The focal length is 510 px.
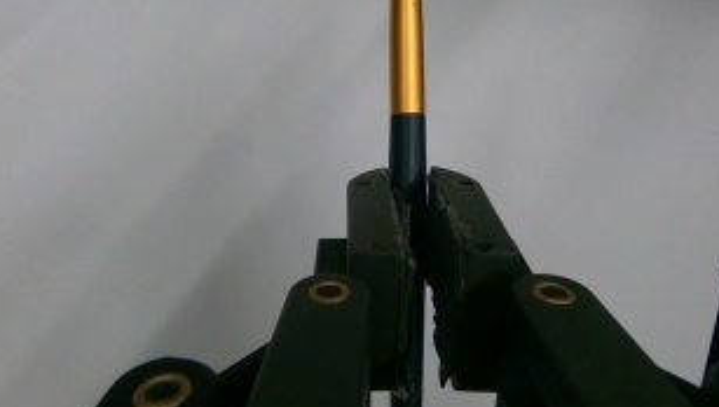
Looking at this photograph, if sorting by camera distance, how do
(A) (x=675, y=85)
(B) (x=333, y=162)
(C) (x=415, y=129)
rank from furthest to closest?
(A) (x=675, y=85), (B) (x=333, y=162), (C) (x=415, y=129)

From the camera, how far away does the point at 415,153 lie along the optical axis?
0.089m

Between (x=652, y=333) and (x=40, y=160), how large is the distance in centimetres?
22.3

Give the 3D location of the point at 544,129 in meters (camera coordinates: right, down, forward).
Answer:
(0.076, -0.030, 0.206)

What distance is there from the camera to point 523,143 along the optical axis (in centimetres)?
20.2

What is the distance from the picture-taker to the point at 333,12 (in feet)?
0.700

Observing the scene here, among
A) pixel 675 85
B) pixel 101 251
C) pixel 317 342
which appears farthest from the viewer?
pixel 675 85

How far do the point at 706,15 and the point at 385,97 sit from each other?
0.171 m

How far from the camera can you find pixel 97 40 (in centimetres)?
19.4

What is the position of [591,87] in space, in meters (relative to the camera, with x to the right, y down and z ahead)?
(0.101, -0.050, 0.217)

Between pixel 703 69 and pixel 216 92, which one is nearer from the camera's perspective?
pixel 216 92

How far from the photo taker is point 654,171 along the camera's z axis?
0.205m

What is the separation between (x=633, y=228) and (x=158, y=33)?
20.1 cm

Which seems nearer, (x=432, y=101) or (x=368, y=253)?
(x=368, y=253)

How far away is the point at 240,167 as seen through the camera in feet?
0.603

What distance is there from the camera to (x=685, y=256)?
0.635ft

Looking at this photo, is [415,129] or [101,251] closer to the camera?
[415,129]

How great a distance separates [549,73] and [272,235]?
0.137 meters

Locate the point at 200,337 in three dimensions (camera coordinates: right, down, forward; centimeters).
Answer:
(-5.0, 4.2, 16.2)

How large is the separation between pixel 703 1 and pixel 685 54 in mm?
39

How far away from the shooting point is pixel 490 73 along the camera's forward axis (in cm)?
21.3

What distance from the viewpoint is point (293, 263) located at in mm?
174

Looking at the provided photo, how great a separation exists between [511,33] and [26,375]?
0.220 metres
